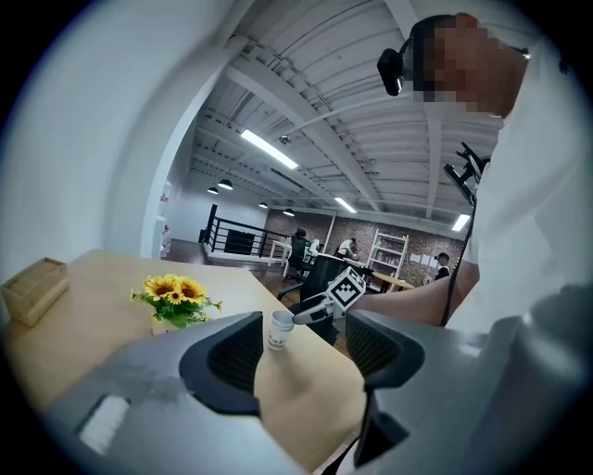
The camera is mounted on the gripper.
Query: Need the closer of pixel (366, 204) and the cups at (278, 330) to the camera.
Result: the cups at (278, 330)
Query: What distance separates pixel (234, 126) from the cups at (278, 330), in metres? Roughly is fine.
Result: 3.10 m
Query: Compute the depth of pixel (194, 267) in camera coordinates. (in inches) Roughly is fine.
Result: 25 in
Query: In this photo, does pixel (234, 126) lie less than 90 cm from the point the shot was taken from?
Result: no
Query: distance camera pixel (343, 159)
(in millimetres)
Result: 1998 mm
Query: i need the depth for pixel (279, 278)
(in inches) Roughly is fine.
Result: 114 in
